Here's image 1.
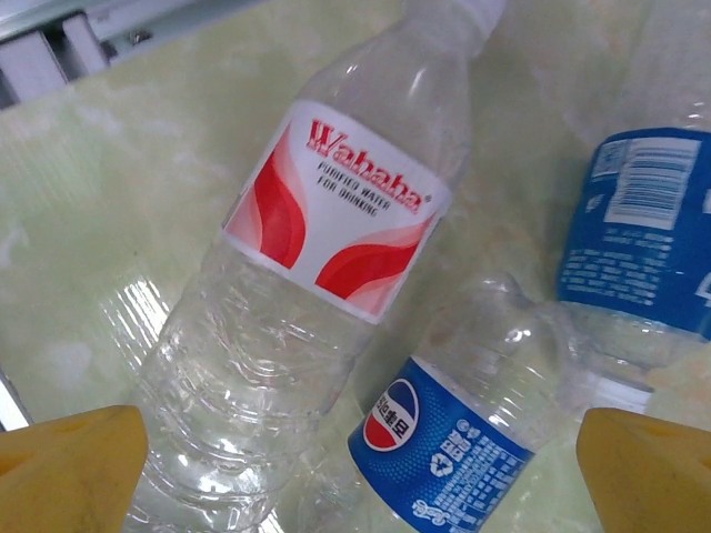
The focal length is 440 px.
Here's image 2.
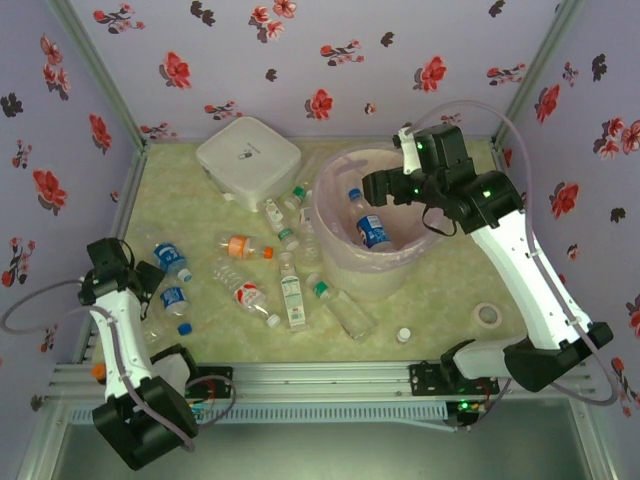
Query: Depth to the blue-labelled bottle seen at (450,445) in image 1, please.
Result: 5.6 inches
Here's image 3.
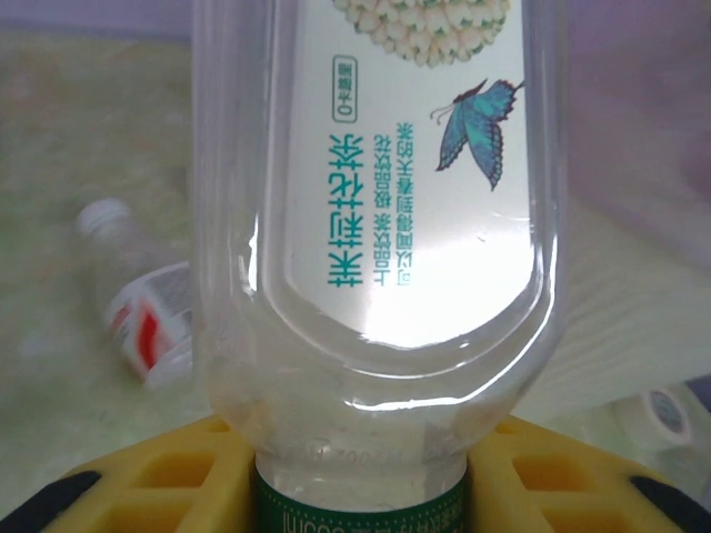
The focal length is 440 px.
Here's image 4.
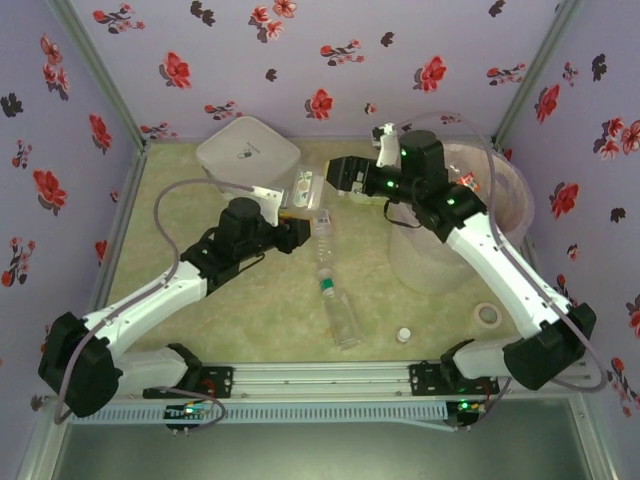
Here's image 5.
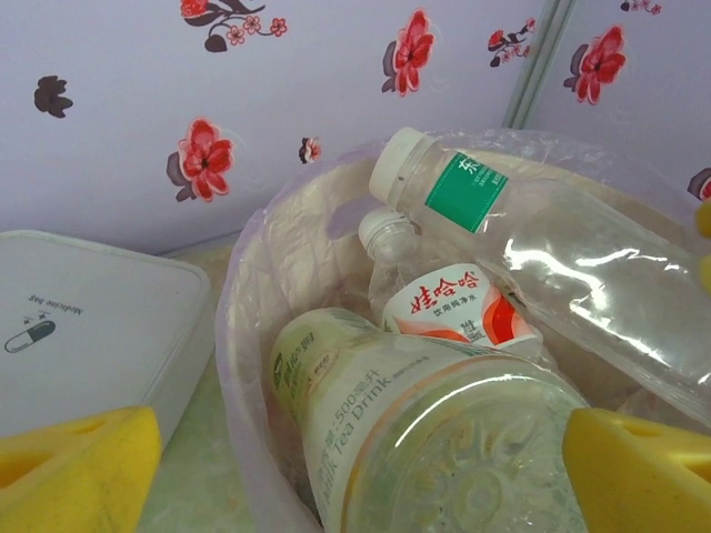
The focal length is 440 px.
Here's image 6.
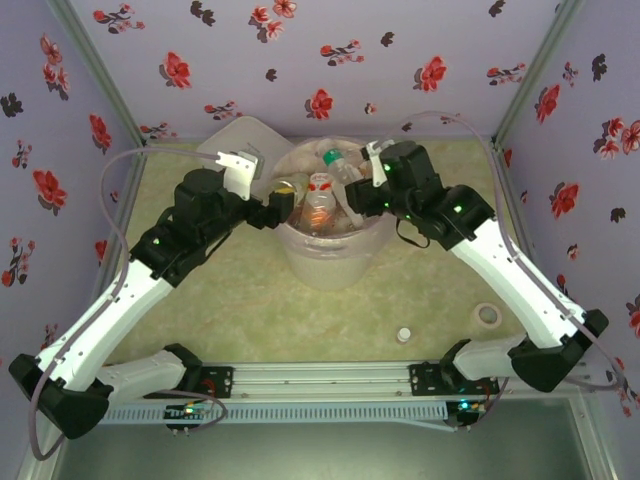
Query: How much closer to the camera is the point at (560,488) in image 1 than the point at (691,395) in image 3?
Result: 13.6 inches
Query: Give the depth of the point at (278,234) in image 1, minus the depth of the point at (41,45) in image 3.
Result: -10.8 inches
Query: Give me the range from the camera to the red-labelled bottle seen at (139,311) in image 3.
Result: 9.7 inches
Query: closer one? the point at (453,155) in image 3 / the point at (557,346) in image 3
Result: the point at (453,155) in image 3
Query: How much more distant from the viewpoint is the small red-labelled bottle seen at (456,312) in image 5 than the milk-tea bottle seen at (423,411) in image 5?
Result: 3.4 inches
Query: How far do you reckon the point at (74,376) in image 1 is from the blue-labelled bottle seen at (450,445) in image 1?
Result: 6.0 inches
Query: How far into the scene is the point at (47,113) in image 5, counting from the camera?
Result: 17.4 inches
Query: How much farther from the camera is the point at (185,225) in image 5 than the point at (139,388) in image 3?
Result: 13.2 inches
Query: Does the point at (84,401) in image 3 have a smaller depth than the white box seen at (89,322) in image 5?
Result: yes
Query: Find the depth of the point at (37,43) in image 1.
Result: 7.2 inches
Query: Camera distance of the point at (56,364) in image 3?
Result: 10.4 inches
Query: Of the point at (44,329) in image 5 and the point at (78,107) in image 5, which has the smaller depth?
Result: the point at (44,329) in image 5
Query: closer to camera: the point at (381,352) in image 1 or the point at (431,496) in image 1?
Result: the point at (431,496) in image 1
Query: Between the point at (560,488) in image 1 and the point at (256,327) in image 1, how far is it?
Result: 7.0 inches
